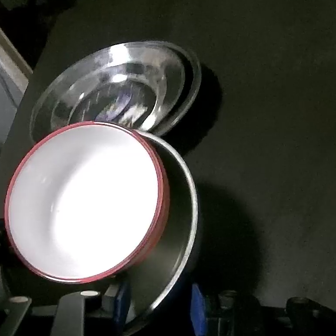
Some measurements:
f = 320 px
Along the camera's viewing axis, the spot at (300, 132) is 24 cm out.
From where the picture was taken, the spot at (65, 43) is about 48 cm away.
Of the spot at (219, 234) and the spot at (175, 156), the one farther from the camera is the spot at (219, 234).
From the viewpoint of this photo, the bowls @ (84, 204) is 16 cm away.
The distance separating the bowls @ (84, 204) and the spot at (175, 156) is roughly 5 cm.
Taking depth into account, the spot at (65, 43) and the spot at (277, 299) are 48 cm apart.
